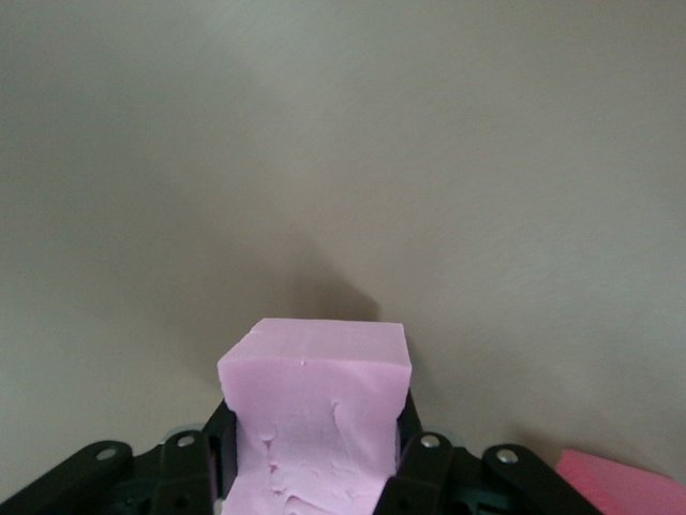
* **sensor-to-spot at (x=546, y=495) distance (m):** 0.092
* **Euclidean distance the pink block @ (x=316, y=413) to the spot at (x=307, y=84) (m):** 0.142
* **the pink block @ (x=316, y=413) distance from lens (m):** 0.131
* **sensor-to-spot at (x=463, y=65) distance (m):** 0.186
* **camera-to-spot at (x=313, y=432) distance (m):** 0.132
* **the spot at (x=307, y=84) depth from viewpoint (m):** 0.190
